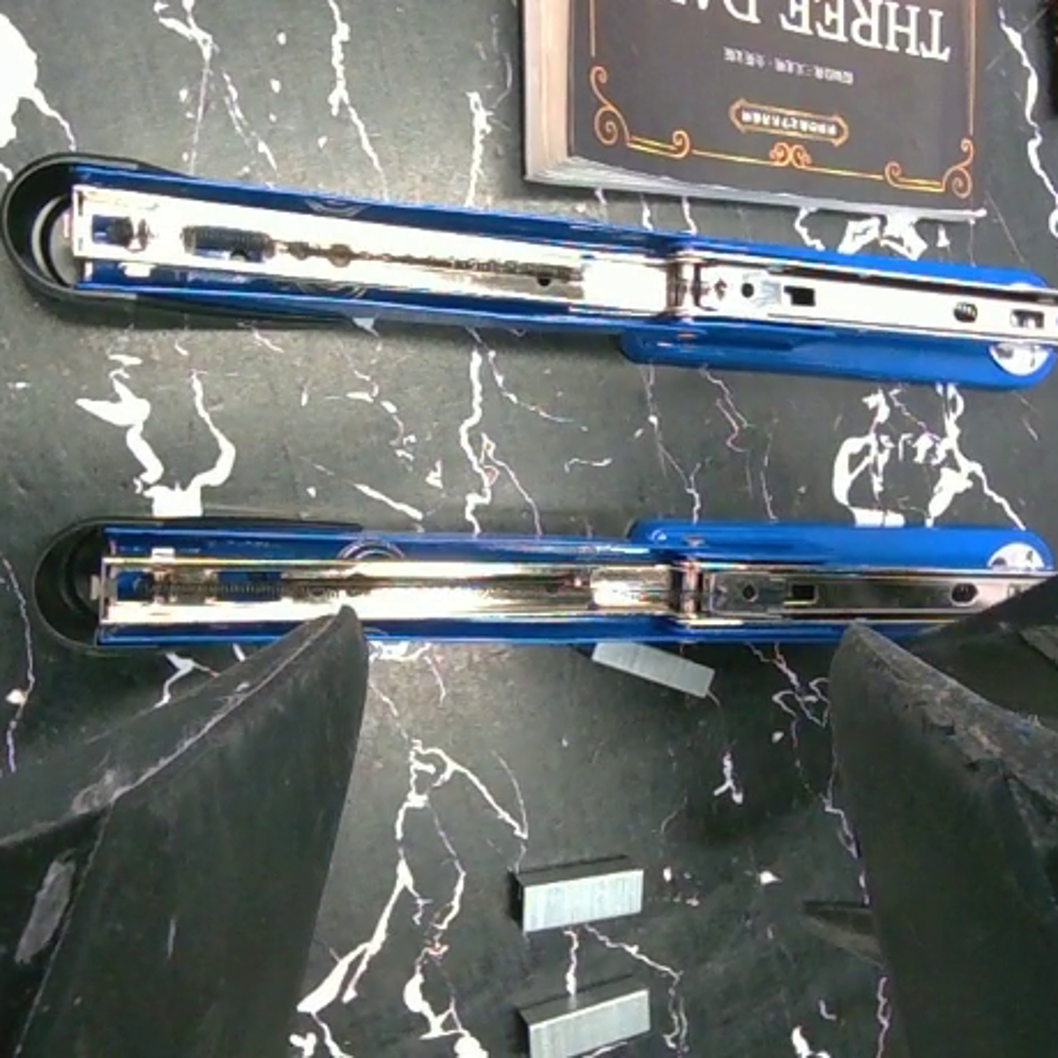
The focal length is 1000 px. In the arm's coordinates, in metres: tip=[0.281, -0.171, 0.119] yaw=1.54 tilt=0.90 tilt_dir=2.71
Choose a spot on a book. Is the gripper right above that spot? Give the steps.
Book: pixel (747, 77)
Where the gripper would land: (434, 571)
Gap right in the picture ≈ 0.087 m
Gap up in the picture ≈ 0.123 m
Picture right, in the arm's axes = (cos(yaw), sin(yaw)) = (cos(1.54), sin(1.54)) = (0.031, 1.000)
Picture up, in the arm's axes = (-sin(yaw), cos(yaw)) = (-1.000, 0.031)
Move = gap right × picture right + gap up × picture up = 0.087 × (0.031, 1.000) + 0.123 × (-1.000, 0.031) = (-0.120, 0.091) m
New position = tip + move = (0.281, -0.171) + (-0.120, 0.091) = (0.161, -0.080) m
Distance to move = √((-0.120)² + 0.091²) = 0.151 m
Lined up (within 0.02 m)? 0.151 ≥ 0.02, so no
